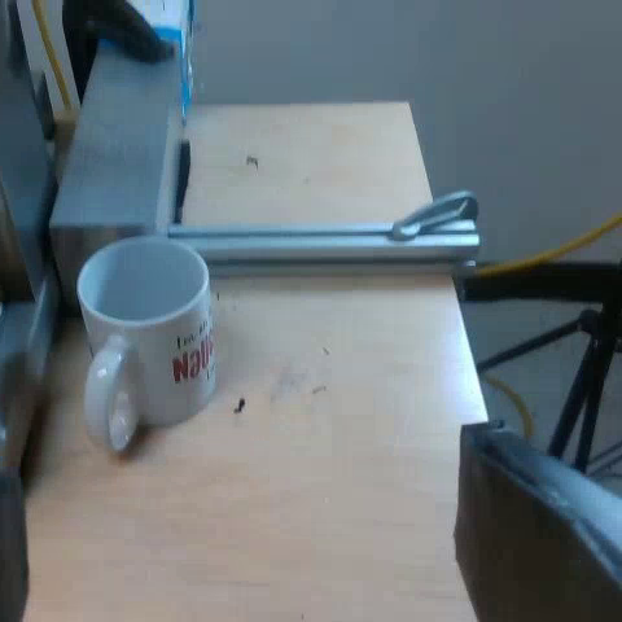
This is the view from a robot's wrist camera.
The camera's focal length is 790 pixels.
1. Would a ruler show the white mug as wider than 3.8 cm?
Yes.
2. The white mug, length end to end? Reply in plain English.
Roughly 12.1 cm at its longest.
